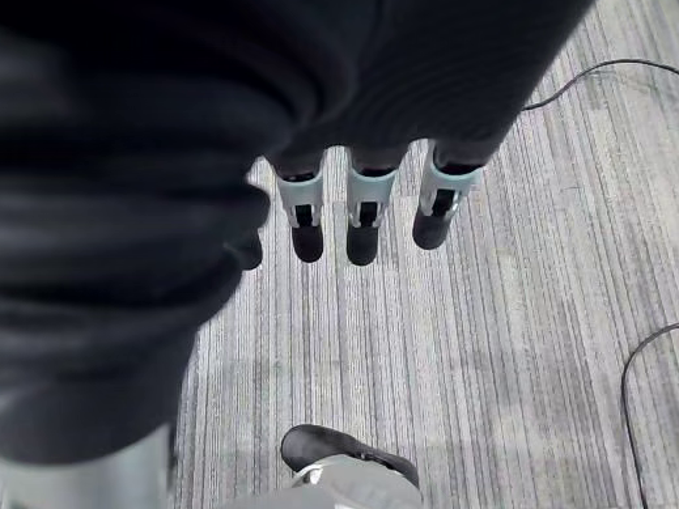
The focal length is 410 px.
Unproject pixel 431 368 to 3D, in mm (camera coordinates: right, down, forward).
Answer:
(135, 170, 614)

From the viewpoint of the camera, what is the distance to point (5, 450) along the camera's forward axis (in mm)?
54

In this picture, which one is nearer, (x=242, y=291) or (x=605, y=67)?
(x=242, y=291)

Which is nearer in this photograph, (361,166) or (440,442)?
(361,166)

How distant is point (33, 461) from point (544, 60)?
11.9cm

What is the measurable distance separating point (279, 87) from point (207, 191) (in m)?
0.02

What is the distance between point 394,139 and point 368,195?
0.06 meters

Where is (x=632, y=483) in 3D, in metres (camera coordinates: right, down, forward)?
(0.398, 0.313, 0.572)

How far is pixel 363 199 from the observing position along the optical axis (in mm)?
171

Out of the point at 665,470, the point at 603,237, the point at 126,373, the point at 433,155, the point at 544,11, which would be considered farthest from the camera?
the point at 603,237

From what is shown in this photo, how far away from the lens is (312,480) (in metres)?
0.28

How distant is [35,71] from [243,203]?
32mm

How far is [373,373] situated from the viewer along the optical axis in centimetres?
60.4

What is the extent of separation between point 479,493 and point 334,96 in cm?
63.4

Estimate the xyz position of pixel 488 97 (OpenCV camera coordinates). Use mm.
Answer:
(33, -35, 101)

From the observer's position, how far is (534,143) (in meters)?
0.75

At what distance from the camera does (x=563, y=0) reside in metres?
0.08

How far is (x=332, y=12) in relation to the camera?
0.07 metres

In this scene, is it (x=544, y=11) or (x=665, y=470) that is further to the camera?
(x=665, y=470)

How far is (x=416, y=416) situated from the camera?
592mm

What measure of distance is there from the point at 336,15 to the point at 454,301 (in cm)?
61.7

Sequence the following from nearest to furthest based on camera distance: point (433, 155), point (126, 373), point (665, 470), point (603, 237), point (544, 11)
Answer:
point (126, 373)
point (544, 11)
point (433, 155)
point (665, 470)
point (603, 237)

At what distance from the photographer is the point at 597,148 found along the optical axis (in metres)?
0.74
